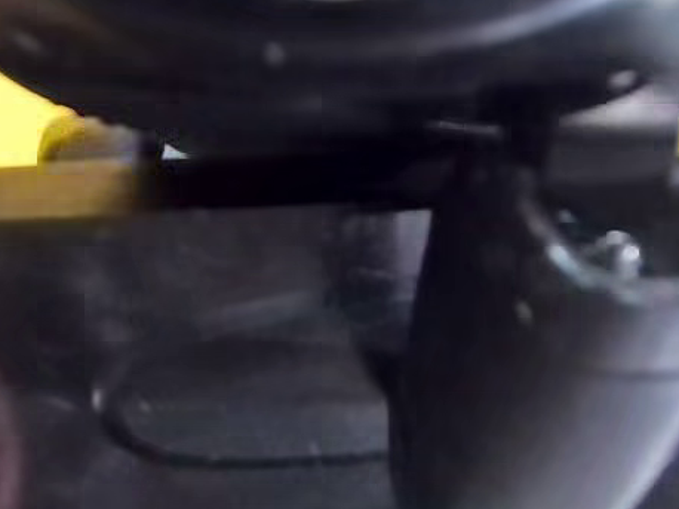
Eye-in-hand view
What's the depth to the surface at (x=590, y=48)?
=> approximately 42mm
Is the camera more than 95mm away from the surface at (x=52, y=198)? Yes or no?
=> no
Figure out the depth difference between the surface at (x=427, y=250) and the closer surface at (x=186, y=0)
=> approximately 25mm
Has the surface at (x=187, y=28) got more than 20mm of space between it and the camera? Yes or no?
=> yes
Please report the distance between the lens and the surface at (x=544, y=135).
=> approximately 48mm
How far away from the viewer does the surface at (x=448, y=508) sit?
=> approximately 79mm
